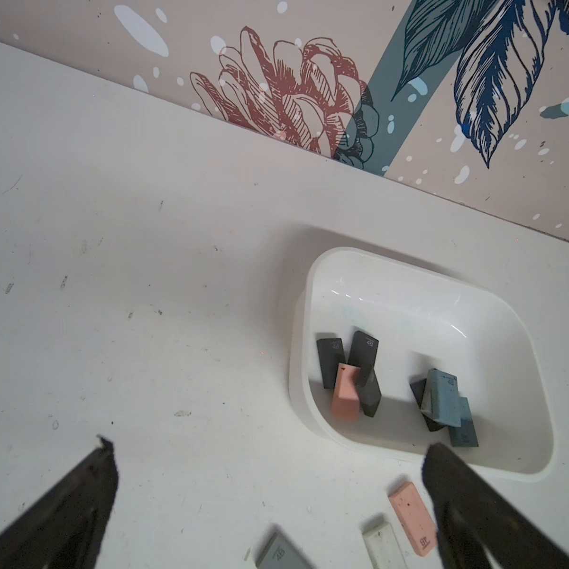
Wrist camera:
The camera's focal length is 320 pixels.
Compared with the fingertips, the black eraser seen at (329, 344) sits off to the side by 6.3 cm right.
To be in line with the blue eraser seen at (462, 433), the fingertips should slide 19.5 cm right.
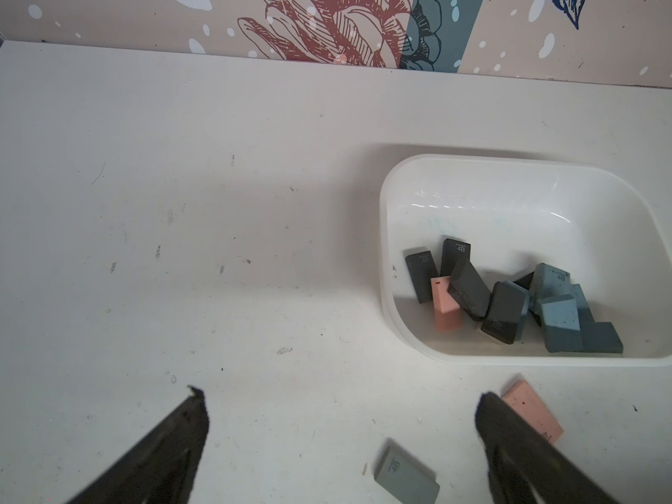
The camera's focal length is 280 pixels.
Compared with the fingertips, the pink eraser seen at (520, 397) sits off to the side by 15.5 cm right.
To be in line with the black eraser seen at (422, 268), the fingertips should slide 8.0 cm right.
